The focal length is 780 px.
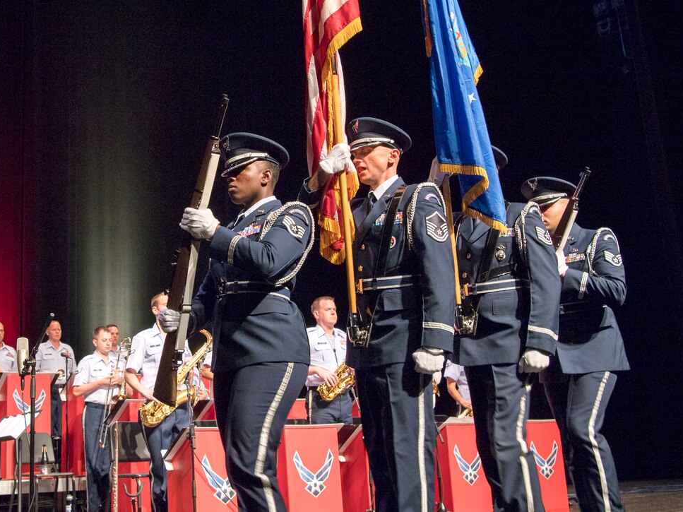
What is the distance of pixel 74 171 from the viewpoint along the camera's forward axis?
10.5 m

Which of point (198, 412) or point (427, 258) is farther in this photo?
point (198, 412)

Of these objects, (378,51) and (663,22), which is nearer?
(663,22)

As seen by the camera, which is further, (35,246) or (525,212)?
(35,246)

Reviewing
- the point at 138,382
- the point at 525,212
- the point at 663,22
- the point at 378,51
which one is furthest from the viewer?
the point at 378,51

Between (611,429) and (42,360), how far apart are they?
7.03m

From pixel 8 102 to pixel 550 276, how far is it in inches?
369

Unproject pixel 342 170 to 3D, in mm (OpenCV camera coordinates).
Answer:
(3, -390, 3572)

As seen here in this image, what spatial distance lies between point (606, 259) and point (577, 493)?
1302 millimetres

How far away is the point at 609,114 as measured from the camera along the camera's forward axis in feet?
29.3

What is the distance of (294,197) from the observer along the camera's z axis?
10.4 metres

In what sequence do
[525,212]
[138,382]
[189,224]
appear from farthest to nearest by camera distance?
[138,382] → [525,212] → [189,224]

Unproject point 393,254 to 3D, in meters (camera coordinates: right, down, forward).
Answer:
(0.22, -0.01, 3.32)

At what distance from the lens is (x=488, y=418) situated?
11.2 ft

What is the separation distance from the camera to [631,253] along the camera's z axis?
8.71 meters

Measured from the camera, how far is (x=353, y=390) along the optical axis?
7.86 m

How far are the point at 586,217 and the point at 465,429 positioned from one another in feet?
13.2

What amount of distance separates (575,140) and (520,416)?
6.31 meters

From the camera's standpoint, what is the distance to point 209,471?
16.1 ft

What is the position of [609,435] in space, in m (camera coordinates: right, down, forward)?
(3.08, 2.06, 9.00)

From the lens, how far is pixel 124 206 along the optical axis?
10467 mm

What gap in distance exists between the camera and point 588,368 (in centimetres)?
408

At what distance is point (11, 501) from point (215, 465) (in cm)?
287
